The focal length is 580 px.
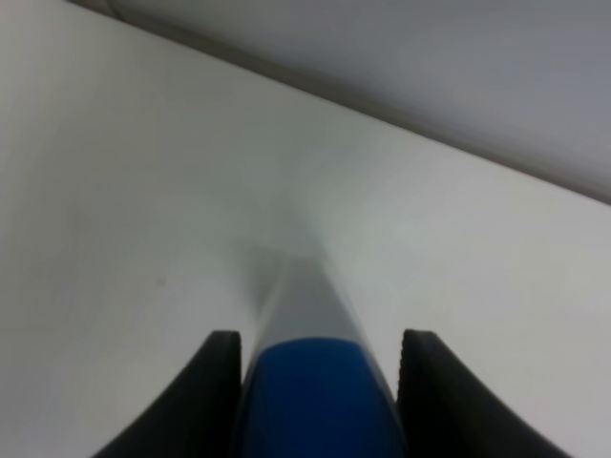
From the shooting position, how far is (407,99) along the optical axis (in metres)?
0.256

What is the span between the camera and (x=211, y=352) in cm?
10.5

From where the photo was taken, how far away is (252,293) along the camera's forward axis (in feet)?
0.779

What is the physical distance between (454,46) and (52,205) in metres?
0.167

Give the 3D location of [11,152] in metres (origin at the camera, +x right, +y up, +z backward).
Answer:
(-0.120, 0.031, -0.238)

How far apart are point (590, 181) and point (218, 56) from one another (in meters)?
0.181

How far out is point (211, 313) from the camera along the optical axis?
0.236m

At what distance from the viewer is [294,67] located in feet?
0.855

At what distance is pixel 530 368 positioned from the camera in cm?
24.1

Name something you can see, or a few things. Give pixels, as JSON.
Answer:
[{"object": "blue cap", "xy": [320, 401]}]

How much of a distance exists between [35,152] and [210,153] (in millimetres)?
70

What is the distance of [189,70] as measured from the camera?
0.808 feet

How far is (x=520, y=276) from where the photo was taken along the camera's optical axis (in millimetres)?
244

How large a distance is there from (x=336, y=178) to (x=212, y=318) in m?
0.077

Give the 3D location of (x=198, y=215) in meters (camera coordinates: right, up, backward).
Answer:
(-0.045, 0.006, -0.239)
